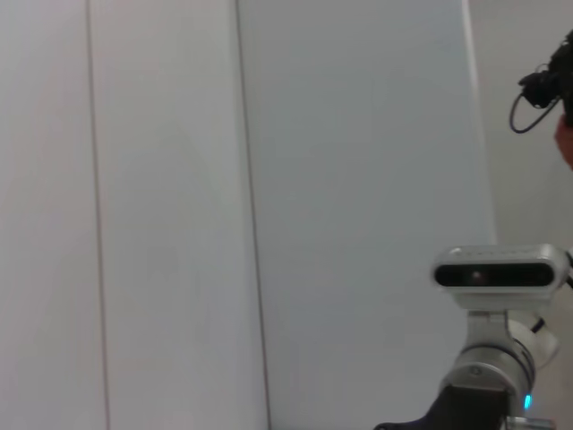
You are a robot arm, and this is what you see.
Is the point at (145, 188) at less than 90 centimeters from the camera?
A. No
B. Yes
B.
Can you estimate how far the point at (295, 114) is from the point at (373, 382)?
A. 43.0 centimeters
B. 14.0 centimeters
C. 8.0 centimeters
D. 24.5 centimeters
A.
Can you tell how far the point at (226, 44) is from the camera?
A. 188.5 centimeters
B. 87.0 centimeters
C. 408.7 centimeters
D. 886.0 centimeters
B.
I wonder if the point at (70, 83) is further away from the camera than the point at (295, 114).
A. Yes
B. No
B.
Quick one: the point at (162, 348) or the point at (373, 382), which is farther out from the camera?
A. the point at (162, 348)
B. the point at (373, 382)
B.
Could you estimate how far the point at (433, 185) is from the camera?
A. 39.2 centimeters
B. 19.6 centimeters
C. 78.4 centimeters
C.
